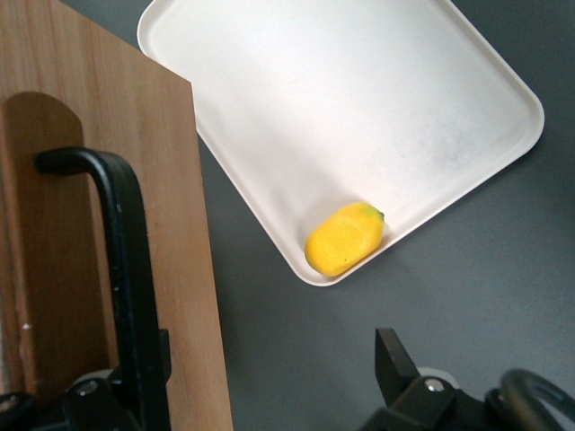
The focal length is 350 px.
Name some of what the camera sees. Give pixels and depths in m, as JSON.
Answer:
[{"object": "handle bar", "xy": [127, 269], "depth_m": 0.104}]

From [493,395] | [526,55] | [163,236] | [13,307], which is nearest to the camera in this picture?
[493,395]

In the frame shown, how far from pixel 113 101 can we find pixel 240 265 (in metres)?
0.26

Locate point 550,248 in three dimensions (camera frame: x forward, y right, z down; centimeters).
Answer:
(30.0, 22.6, 2.8)

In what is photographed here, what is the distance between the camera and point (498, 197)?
12.21 inches

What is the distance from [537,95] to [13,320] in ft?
1.25

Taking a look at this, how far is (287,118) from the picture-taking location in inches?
14.43

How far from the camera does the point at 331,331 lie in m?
0.37

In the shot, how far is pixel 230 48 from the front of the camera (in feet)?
1.26

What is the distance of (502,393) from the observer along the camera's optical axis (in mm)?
91

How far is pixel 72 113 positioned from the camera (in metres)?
0.14

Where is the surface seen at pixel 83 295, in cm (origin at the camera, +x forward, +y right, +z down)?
(13.2, -8.0, 3.1)

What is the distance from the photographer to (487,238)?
315 mm

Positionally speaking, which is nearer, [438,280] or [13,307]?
[13,307]

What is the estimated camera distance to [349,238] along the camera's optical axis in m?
0.31

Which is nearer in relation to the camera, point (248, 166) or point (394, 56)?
point (394, 56)

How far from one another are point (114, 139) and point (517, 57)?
32.8cm

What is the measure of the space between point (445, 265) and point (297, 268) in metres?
0.14
